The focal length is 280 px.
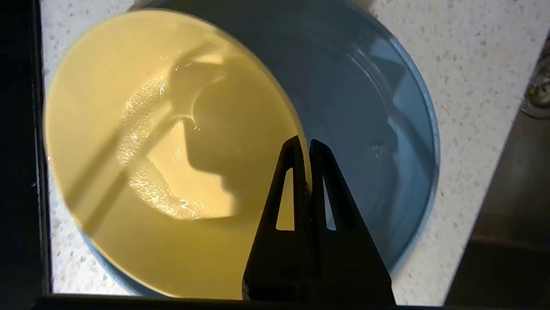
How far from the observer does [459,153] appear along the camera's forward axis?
0.614 feet

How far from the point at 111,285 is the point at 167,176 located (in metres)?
0.096

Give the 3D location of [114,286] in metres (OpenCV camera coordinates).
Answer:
(-0.109, 0.086, 0.186)

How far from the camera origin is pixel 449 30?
166 mm

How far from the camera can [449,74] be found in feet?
0.568

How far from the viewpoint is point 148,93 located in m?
0.141

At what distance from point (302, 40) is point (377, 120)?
0.065 m

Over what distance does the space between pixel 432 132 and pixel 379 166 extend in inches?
1.41

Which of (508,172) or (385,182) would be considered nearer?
(385,182)

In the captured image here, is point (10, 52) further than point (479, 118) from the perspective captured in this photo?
No

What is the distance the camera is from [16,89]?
0.145 metres

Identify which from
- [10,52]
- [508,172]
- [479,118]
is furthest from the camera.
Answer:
[508,172]

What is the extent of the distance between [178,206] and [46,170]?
8.3cm

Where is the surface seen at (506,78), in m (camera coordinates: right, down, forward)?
(0.149, -0.052, 0.179)

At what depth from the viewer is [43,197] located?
166 millimetres

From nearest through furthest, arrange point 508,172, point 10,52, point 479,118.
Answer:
1. point 10,52
2. point 479,118
3. point 508,172

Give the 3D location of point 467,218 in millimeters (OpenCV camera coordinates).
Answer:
(140, 43, 202)

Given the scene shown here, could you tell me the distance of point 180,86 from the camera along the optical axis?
0.468ft

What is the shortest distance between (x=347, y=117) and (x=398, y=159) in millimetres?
43

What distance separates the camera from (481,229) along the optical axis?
48.2 centimetres

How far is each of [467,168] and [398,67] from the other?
0.307 feet

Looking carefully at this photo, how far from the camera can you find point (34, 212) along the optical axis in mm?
165
